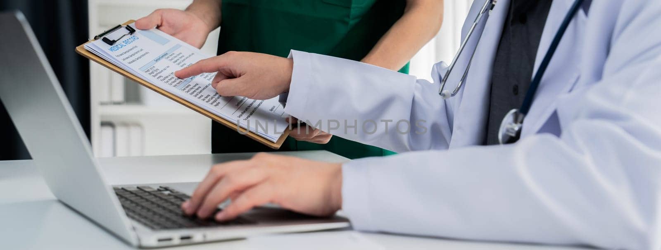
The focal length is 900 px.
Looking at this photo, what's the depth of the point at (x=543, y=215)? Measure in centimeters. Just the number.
78.5
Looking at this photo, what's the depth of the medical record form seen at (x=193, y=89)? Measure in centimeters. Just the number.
116.9
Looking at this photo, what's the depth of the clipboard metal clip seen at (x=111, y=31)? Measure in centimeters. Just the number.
120.2
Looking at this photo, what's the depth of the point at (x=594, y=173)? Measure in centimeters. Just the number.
77.6
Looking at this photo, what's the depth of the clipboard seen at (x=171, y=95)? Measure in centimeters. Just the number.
112.6
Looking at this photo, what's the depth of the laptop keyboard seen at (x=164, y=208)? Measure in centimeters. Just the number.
85.7
